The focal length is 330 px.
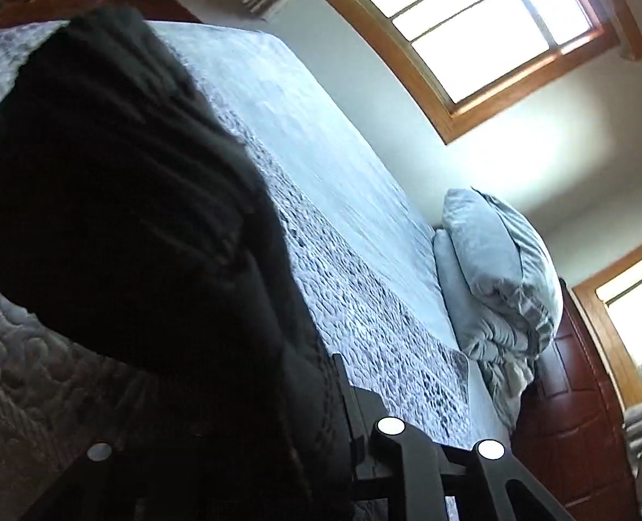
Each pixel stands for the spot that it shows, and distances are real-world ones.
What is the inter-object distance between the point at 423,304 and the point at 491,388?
510mm

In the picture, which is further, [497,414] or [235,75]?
[497,414]

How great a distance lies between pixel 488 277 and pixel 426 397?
55.0 centimetres

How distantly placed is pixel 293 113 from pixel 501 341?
1110 millimetres

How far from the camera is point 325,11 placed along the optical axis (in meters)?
1.558

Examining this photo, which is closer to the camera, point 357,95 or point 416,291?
point 416,291

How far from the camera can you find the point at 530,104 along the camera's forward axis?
5.434ft

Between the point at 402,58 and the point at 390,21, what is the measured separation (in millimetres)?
260

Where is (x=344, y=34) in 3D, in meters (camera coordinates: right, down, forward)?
(0.166, -1.333, 1.636)

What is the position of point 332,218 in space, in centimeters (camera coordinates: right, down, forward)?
(2.9, -10.2, 80.7)

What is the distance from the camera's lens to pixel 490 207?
1.376m

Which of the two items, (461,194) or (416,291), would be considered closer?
(416,291)

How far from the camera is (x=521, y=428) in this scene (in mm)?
1205

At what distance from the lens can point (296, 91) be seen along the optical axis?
1100 mm

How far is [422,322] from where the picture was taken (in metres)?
0.933

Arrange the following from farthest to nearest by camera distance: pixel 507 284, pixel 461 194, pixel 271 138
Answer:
pixel 461 194 → pixel 507 284 → pixel 271 138

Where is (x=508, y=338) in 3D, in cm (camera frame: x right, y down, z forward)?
(73.8, 29.0, 113.4)

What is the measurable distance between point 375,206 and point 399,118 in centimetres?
108.1

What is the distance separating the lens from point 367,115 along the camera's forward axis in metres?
1.904

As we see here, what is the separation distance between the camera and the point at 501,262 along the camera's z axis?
3.615 ft

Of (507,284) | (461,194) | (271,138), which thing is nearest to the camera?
(271,138)

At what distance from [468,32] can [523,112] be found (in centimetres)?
60.7

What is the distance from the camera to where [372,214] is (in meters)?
1.053
